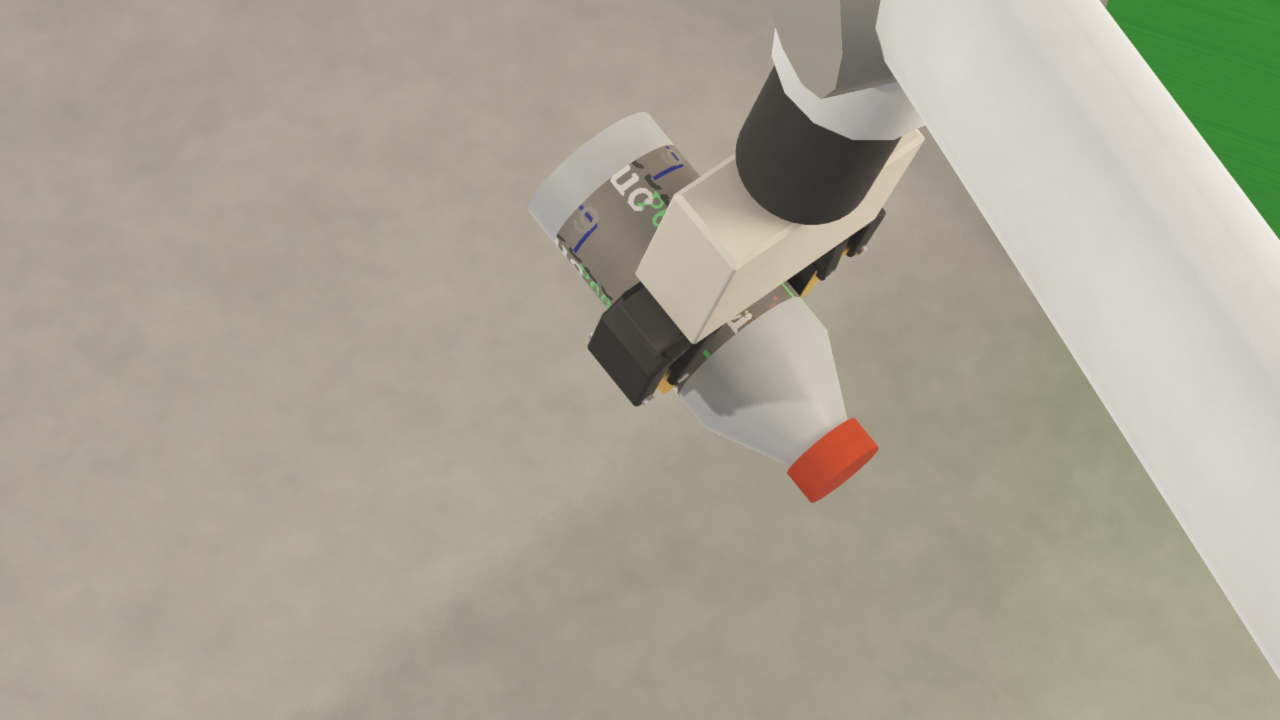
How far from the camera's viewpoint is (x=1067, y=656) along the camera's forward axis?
7.835ft

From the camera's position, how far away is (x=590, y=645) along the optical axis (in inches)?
94.36

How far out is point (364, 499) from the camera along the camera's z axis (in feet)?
8.170

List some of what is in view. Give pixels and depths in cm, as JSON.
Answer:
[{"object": "bottle", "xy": [751, 355], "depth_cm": 116.9}]

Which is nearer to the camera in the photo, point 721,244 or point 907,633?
point 721,244

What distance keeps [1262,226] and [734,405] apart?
38.3cm

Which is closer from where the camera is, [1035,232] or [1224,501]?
[1224,501]

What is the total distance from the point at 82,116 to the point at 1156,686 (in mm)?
983

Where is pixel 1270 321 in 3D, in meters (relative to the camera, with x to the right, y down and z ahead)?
(0.139, -0.009, 0.770)

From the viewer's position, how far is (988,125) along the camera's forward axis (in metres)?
0.860

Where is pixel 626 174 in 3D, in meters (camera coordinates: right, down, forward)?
(-0.005, -0.063, 1.184)

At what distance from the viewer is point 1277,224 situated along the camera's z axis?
2.475m

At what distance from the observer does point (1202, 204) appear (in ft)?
2.646

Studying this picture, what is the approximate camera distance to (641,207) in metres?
1.181

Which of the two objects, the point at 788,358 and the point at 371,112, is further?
the point at 371,112

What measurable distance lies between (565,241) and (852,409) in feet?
4.483

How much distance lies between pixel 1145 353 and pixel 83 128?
2.063 meters

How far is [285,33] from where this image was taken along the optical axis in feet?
9.318
